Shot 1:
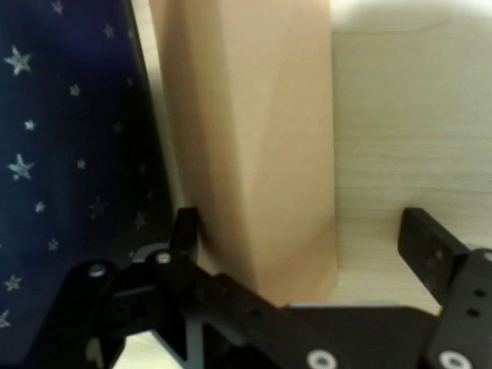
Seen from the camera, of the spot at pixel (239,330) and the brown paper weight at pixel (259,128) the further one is the brown paper weight at pixel (259,128).
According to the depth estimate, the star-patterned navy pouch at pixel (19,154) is 11.9 centimetres from the camera.
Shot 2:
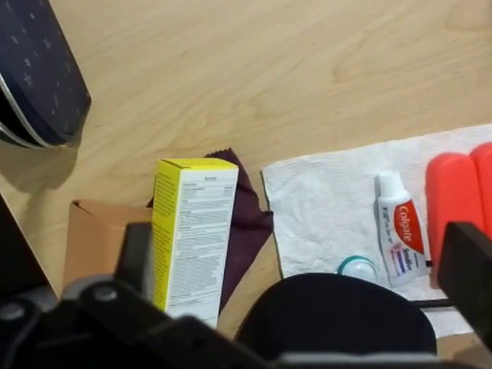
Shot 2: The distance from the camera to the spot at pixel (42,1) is 36.1 centimetres.
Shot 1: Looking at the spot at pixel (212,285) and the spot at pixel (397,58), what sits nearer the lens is the spot at pixel (212,285).
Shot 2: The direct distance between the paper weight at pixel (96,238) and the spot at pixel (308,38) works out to 21.7 centimetres.
